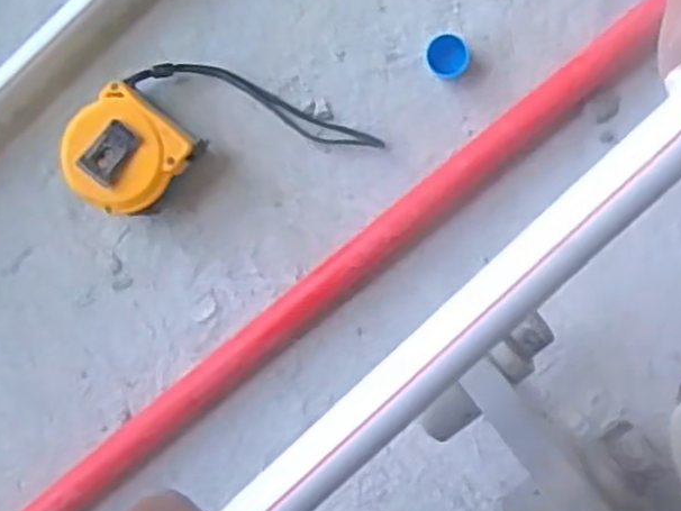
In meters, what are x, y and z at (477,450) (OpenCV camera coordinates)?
(0.077, 0.109, 0.480)

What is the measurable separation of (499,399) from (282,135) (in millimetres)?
196

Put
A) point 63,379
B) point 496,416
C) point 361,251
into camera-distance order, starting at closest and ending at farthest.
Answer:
point 496,416, point 361,251, point 63,379

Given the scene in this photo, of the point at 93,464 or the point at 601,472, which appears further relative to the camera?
the point at 93,464

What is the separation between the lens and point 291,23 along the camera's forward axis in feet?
1.56

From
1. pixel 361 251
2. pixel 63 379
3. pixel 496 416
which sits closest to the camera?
pixel 496 416

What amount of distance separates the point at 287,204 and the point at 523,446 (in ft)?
0.63

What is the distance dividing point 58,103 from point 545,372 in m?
0.32

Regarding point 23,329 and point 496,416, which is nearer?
point 496,416

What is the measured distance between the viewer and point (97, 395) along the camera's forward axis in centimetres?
50.4

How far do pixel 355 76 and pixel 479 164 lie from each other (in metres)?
0.09

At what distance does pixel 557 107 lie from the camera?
17.51 inches

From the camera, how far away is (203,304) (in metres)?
0.49

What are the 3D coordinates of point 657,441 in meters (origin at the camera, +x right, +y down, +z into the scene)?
(0.173, 0.101, 0.464)

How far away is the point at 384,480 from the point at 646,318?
0.565 feet

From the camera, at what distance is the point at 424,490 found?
483mm

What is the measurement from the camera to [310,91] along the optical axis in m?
0.48

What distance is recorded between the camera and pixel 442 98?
18.43 inches

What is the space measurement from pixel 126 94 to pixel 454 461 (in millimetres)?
272

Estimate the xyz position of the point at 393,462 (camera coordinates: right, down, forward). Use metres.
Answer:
(0.030, 0.116, 0.485)

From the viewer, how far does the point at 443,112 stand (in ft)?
1.54

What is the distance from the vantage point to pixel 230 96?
0.48 m

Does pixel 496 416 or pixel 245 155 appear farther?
pixel 245 155
